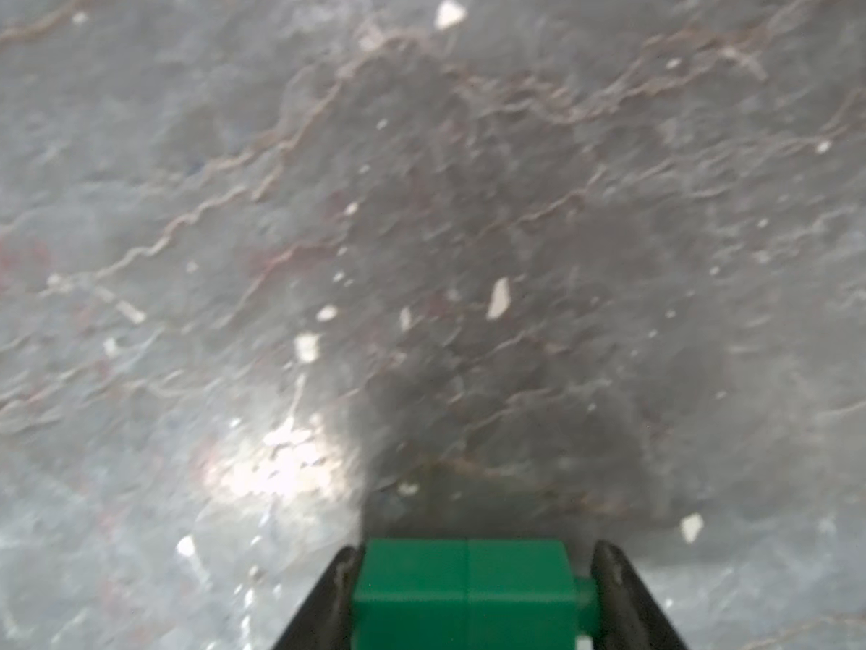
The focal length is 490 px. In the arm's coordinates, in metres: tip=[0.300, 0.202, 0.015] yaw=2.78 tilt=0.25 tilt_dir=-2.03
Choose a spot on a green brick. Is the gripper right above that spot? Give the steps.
Green brick: at (467, 614)
Where the gripper would land: (488, 567)
Offset right in the image ≈ -0.004 m
Offset up in the image ≈ 0.005 m (measured in the arm's xy plane; from this camera angle, the point appears below the landing spot)
Image right, in the arm's axes = (cos(yaw), sin(yaw)) = (cos(2.78), sin(2.78)) = (-0.935, 0.354)
Image up, in the arm's axes = (-sin(yaw), cos(yaw)) = (-0.354, -0.935)
Move = offset right × image right + offset up × image up = -0.004 × (-0.935, 0.354) + 0.005 × (-0.354, -0.935) = (0.002, -0.006) m
Target = tip + move = (0.300, 0.202) + (0.002, -0.006) = (0.302, 0.196) m
Length of the move = √(0.002² + (-0.006)²) = 0.006 m
Lined up (within 0.02 m)? 0.006 < 0.02, so yes
